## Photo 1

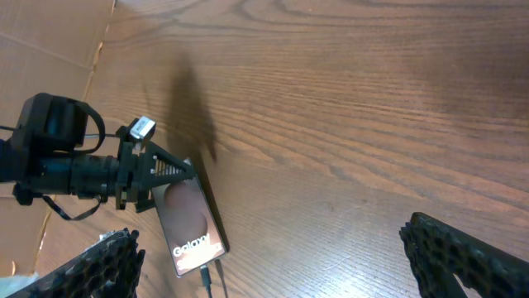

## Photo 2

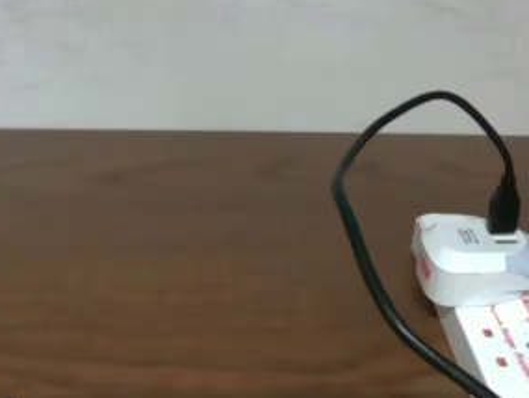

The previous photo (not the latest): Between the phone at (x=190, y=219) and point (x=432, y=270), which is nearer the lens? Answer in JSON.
{"estimate": "point (x=432, y=270)"}
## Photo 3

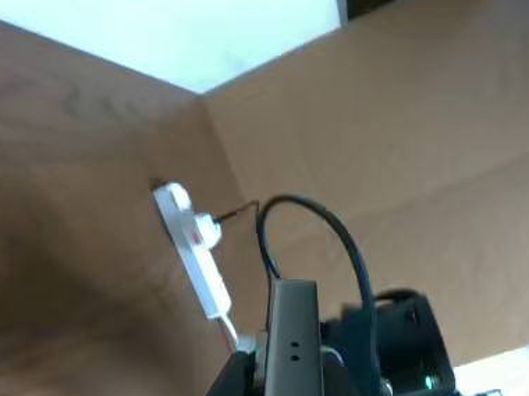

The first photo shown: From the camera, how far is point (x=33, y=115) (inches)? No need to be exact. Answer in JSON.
{"estimate_in": 13}
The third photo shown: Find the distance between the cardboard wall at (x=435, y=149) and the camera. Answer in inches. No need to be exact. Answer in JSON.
{"estimate_in": 38}
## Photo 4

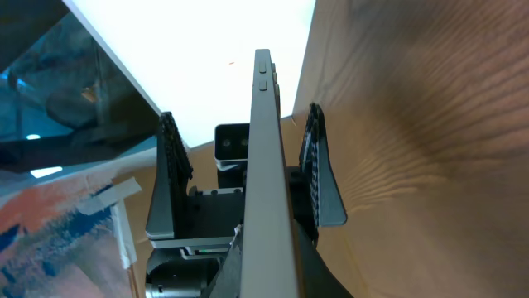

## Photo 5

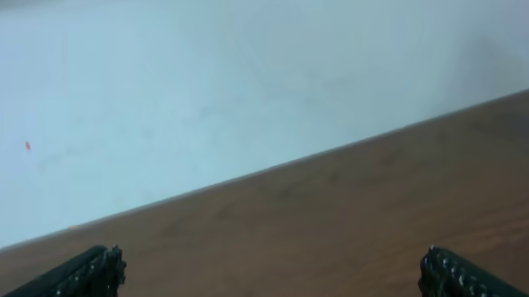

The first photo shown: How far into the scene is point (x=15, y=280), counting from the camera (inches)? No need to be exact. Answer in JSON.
{"estimate_in": 28}
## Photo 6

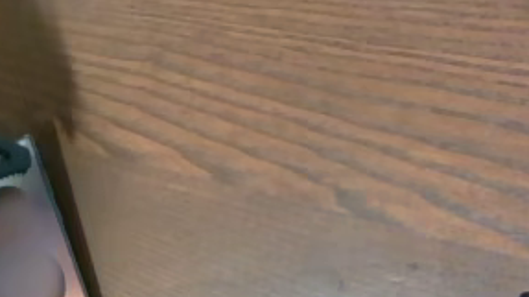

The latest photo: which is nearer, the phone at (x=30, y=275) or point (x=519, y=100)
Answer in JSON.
{"estimate": "point (x=519, y=100)"}
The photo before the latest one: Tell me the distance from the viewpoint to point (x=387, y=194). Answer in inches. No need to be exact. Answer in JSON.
{"estimate_in": 21}
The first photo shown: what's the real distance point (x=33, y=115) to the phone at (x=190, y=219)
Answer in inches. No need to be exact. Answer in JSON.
{"estimate_in": 9}
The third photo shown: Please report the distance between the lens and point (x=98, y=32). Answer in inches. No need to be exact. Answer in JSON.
{"estimate_in": 24}
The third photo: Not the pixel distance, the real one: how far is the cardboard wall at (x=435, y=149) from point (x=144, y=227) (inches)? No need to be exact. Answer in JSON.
{"estimate_in": 26}
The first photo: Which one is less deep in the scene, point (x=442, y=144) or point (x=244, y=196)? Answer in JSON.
{"estimate": "point (x=442, y=144)"}
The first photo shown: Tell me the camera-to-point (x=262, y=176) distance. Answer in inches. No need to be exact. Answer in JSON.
{"estimate_in": 15}
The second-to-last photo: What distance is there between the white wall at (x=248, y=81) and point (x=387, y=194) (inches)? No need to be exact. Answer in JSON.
{"estimate_in": 12}
